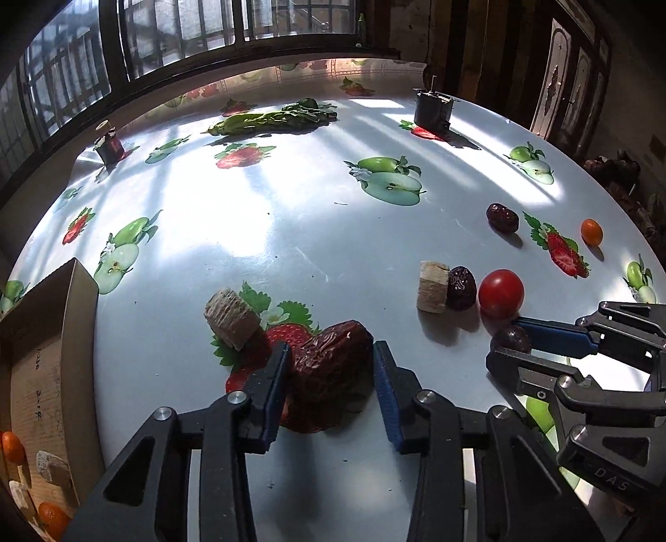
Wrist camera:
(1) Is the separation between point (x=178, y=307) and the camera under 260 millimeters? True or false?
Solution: True
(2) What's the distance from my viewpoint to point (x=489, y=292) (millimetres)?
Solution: 124 millimeters
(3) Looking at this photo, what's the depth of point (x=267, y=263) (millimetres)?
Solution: 161 millimeters
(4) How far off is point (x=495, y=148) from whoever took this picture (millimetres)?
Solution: 301 millimeters
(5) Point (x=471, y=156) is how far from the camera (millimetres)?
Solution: 270 millimeters
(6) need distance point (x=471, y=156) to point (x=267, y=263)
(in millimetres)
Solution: 291 millimeters
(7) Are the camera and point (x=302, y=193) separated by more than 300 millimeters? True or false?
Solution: False
